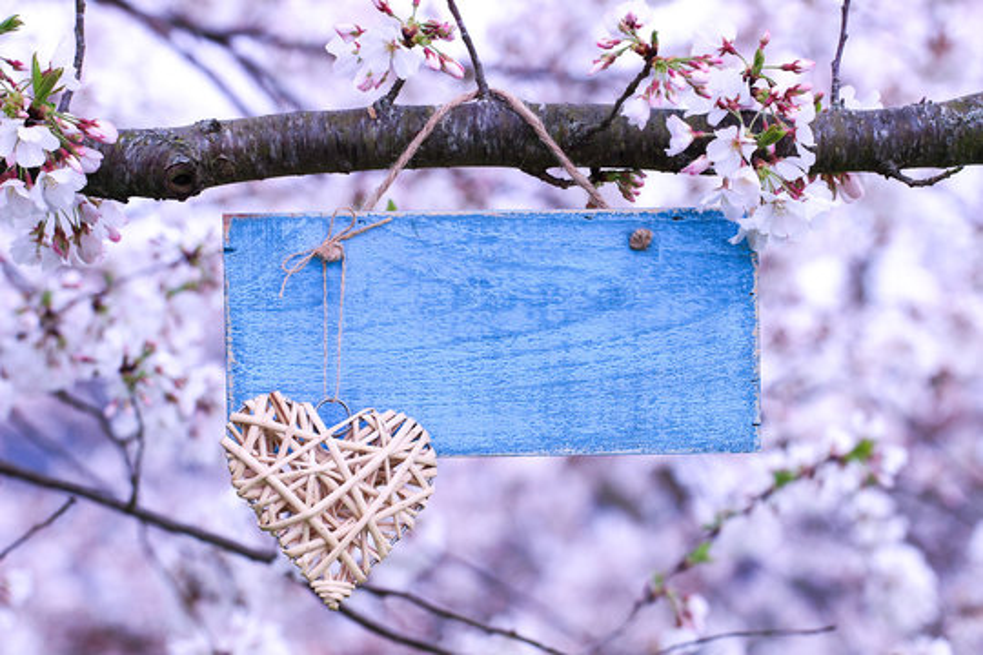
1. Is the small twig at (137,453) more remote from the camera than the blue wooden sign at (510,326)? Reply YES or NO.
YES
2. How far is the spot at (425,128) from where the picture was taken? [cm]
roughly 80.4 cm
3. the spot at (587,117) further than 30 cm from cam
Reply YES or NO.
YES
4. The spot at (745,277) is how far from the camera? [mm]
roughly 826 mm
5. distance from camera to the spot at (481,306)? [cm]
roughly 81.4 cm
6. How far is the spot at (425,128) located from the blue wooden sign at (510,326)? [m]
roughly 0.124 m
